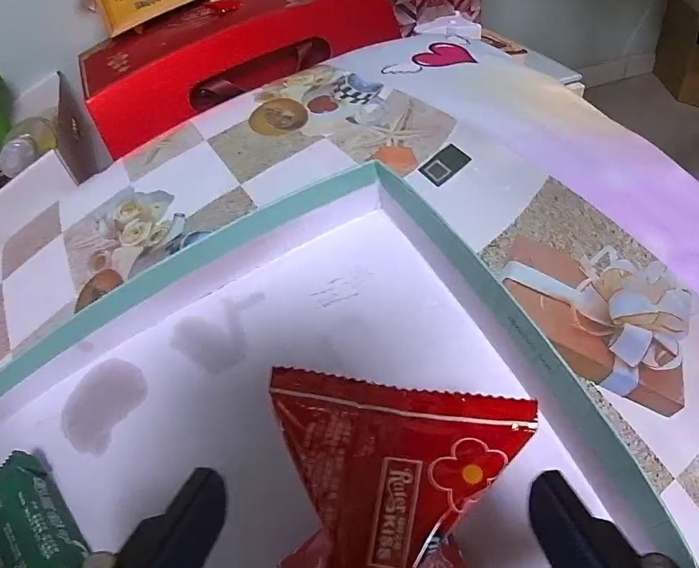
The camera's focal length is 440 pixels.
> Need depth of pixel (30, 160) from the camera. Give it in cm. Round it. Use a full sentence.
From the viewpoint of this photo, pixel (30, 160) is 35 cm away.
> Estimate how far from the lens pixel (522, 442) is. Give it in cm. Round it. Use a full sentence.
Pixel (522, 442) has a depth from the camera of 10 cm.
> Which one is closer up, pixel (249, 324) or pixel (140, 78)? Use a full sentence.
Depth-wise, of pixel (249, 324) and pixel (140, 78), the nearer is pixel (249, 324).
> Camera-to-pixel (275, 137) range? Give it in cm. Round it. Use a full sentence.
Along the camera's viewing axis, pixel (275, 137) is 29 cm out.
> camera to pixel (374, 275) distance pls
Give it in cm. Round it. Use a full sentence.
In camera coordinates, pixel (374, 275) has a depth of 21 cm.
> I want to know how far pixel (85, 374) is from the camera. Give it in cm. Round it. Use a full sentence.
The range from the camera to pixel (85, 374) is 20 cm.
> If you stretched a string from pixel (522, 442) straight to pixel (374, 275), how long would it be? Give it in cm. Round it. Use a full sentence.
Measured in 3D, the distance from pixel (522, 442) to pixel (374, 275) is 12 cm.
